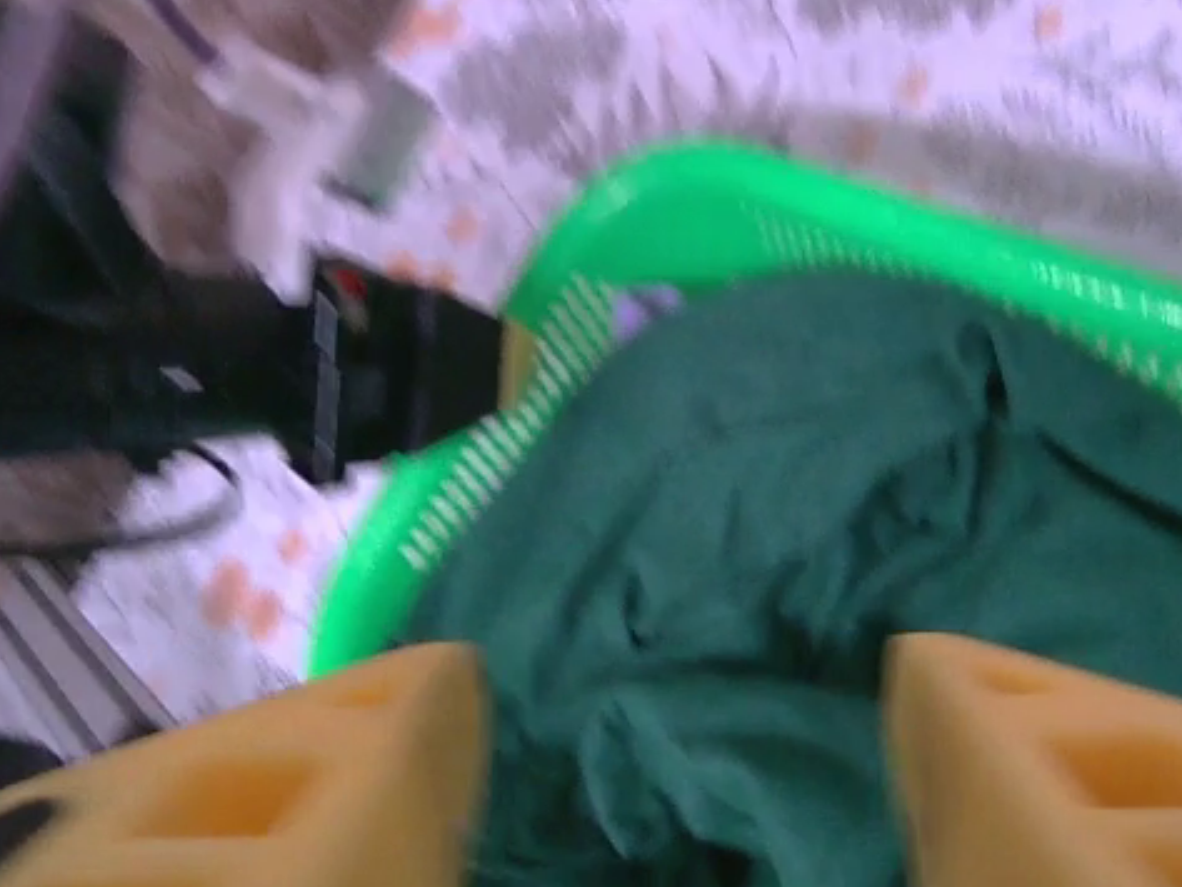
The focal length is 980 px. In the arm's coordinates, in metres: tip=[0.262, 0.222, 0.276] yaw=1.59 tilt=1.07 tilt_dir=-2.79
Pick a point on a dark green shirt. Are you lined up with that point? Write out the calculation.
Dark green shirt: at (868, 485)
Where the gripper would land, going straight down: (1141, 811)
Error right in the picture ≈ -0.050 m
Error up in the picture ≈ 0.092 m
Picture right, in the arm's axes = (cos(yaw), sin(yaw)) = (cos(1.59), sin(1.59)) = (-0.019, 1.000)
Picture up, in the arm's axes = (-sin(yaw), cos(yaw)) = (-1.000, -0.019)
Move = error right × picture right + error up × picture up = -0.050 × (-0.019, 1.000) + 0.092 × (-1.000, -0.019) = (-0.091, -0.052) m
New position = tip + move = (0.262, 0.222) + (-0.091, -0.052) = (0.171, 0.170) m
Length of the move = √((-0.091)² + (-0.052)²) = 0.105 m
Lined up (within 0.02 m)? 0.105 ≥ 0.02, so no
